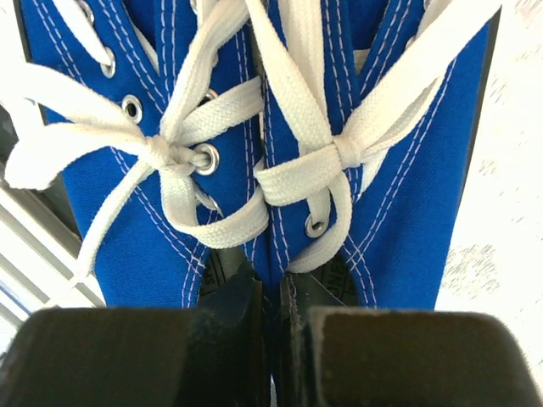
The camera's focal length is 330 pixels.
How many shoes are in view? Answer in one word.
Two
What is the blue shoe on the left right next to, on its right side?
It is right next to another blue shoe.
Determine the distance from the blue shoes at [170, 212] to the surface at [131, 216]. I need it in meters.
approx. 0.023m
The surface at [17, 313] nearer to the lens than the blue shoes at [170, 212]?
nope
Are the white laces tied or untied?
The white laces are tied.
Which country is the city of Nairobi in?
Kenya
